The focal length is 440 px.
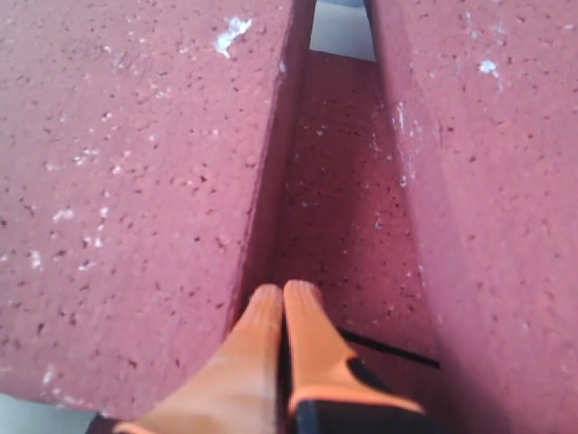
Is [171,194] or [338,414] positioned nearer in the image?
[338,414]

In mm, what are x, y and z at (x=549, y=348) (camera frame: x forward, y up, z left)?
(102, -34, -60)

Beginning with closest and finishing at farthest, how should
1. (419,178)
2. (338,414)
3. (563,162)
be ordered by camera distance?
(338,414)
(563,162)
(419,178)

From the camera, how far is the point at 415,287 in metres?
0.159

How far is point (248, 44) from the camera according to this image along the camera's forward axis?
15.3 cm

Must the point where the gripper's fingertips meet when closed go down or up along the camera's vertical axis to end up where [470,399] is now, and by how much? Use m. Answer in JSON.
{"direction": "down", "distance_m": 0.021}

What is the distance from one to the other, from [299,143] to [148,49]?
0.227 feet

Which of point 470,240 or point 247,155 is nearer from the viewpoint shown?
point 470,240

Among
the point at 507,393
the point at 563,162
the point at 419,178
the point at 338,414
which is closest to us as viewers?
the point at 338,414

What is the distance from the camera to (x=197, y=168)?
0.134 metres

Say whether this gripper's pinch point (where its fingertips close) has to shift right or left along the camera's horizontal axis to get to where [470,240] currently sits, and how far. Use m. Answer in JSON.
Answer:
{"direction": "right", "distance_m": 0.048}

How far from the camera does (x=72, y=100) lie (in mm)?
145

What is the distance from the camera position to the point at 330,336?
89 mm

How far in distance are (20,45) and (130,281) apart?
96mm

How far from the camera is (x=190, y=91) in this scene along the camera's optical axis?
14.5 cm

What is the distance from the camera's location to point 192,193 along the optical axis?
0.131 m

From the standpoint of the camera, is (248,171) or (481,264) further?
(248,171)

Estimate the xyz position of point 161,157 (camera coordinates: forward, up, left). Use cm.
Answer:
(13.5, 1.2, 3.8)

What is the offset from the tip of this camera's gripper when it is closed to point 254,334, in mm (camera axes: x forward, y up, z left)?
(-32, 5, 6)

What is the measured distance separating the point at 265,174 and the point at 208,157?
0.059ft

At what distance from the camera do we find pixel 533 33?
14.2 cm

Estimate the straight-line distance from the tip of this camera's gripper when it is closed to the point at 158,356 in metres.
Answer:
0.034

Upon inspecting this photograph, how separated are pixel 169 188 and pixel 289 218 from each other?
2.24 inches

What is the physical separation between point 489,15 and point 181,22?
0.103 meters

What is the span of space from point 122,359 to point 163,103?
7.7cm

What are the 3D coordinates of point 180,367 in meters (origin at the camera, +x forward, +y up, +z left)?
(0.111, -0.042, 0.026)

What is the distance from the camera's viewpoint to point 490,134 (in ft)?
0.419
